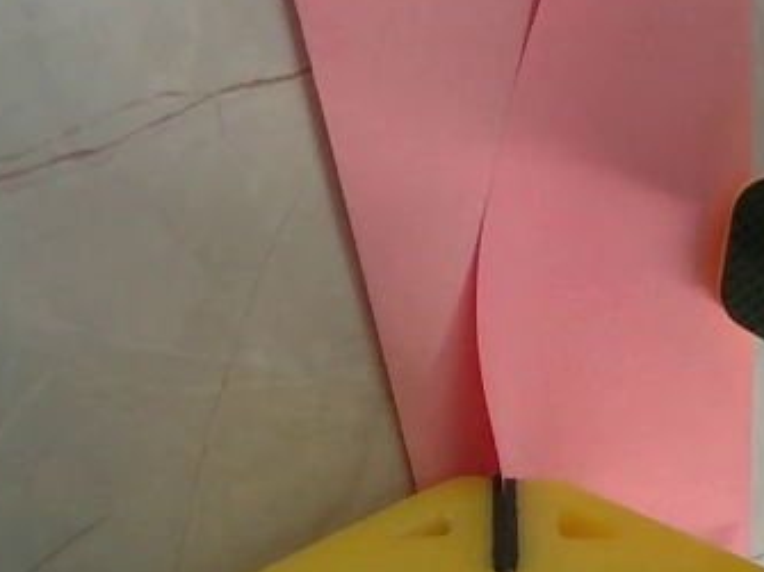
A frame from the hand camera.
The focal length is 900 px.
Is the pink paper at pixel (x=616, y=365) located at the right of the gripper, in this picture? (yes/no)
Yes
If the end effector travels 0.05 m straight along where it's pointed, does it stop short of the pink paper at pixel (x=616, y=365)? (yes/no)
No
